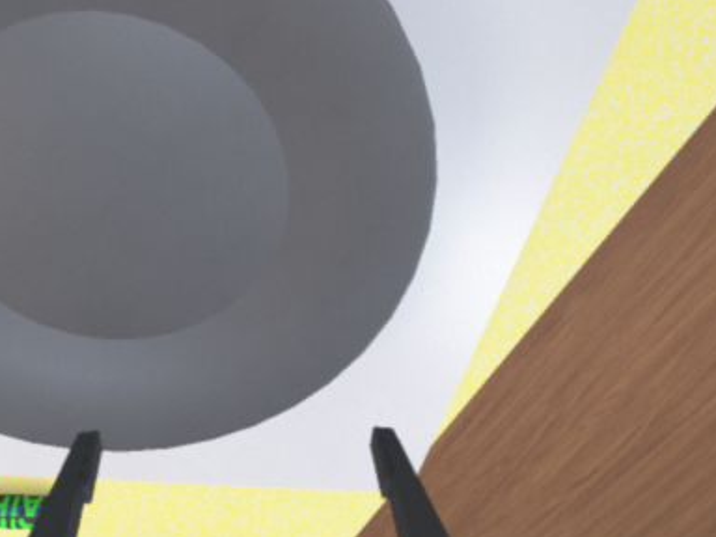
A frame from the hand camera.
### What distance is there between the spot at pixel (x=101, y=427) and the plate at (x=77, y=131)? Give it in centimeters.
14

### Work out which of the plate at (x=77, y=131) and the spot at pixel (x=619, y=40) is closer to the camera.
plate at (x=77, y=131)

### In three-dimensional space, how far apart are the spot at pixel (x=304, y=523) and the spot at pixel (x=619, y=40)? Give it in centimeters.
31

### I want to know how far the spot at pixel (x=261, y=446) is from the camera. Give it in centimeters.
34

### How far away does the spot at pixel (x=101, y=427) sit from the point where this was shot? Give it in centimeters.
28

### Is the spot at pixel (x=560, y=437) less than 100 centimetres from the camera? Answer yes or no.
No

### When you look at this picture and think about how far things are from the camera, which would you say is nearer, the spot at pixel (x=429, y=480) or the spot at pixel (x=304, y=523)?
spot at pixel (x=304, y=523)

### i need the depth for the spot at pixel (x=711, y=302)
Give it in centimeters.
142

